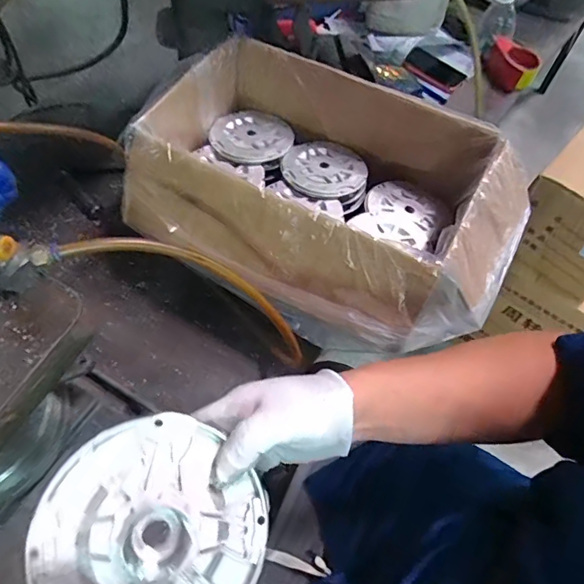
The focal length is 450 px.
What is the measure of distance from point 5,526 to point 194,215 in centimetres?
41.2

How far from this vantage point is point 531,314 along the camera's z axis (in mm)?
1092

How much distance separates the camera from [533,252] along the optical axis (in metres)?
1.01

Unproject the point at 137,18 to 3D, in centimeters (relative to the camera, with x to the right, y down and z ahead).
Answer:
(-37.9, -67.1, 111.5)

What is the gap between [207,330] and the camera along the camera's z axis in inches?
27.72

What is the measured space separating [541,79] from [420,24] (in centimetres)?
112.1

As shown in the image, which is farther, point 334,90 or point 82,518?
point 334,90

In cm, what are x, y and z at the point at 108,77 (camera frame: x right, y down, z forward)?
(-41.8, -48.7, 103.3)

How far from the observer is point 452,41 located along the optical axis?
41.72 inches

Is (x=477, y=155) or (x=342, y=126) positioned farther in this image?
(x=342, y=126)

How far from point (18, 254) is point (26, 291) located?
3.1cm

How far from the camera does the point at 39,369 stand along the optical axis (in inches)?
12.96

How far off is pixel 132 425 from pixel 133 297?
1.493ft

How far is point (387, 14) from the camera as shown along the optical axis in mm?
1034

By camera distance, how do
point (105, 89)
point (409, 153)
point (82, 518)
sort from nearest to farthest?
point (82, 518) → point (409, 153) → point (105, 89)

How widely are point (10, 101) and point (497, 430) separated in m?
1.20

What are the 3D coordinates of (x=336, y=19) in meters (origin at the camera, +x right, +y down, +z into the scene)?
(0.106, -0.642, 1.071)

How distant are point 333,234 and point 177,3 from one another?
0.52 m

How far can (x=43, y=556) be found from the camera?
258 millimetres

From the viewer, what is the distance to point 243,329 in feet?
2.31

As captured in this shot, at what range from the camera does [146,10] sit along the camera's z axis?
1.13 metres

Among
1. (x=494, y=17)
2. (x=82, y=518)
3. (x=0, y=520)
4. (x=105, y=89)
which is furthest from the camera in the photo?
(x=494, y=17)

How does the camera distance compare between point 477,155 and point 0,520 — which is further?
point 477,155
